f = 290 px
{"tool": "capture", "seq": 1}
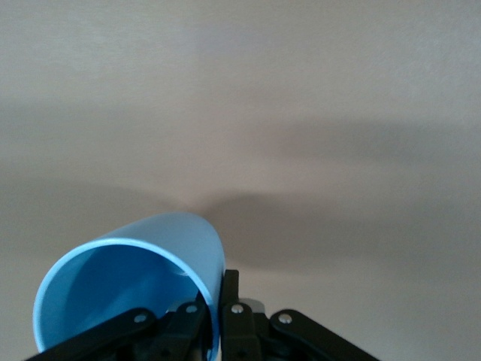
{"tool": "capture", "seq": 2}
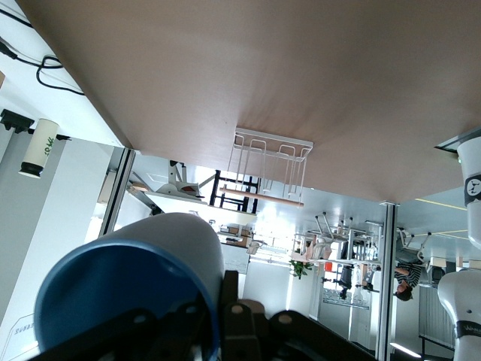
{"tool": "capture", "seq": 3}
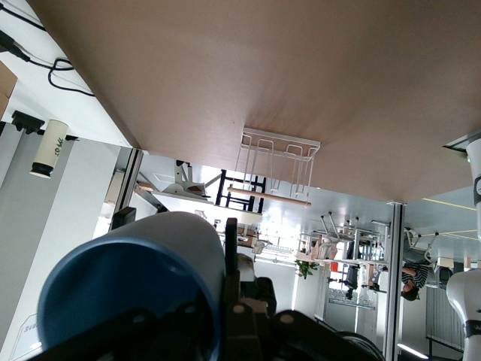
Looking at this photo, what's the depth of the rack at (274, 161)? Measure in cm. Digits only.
109.6
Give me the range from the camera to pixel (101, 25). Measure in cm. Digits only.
54.4
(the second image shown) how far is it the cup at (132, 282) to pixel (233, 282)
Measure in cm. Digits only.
7.8
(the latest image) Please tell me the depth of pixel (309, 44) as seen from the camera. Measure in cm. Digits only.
49.8
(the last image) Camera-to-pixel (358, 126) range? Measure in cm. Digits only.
73.2
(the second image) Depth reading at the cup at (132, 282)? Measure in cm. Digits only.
18.3
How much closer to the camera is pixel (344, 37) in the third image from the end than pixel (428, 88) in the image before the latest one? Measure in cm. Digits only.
33.5
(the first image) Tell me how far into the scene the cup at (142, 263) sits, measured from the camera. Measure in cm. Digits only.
20.2
